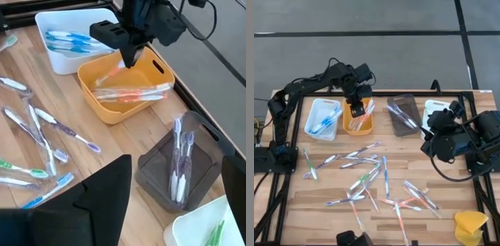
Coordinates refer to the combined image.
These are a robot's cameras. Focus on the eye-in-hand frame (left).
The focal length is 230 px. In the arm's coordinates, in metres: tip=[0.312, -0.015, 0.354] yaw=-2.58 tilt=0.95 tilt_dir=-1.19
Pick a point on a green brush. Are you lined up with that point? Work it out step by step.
Green brush: pixel (215, 232)
Going straight down, the gripper lands at: (111, 239)
Error right in the picture: about 0.184 m
Error up in the picture: about 0.012 m
Picture right, in the arm's axes = (cos(yaw), sin(yaw)) = (cos(-2.58), sin(-2.58)) = (-0.846, -0.533)
Picture up, in the arm's axes = (-sin(yaw), cos(yaw)) = (0.533, -0.846)
Move = error right * picture right + error up * picture up = 0.184 * (-0.846, -0.533) + 0.012 * (0.533, -0.846) = (-0.149, -0.108) m
New position = tip + move = (0.312, -0.015) + (-0.149, -0.108) = (0.163, -0.123) m
Length of the move = sqrt((-0.149)^2 + (-0.108)^2) = 0.184 m
Lined up (within 0.02 m)? 0.184 >= 0.02, so no
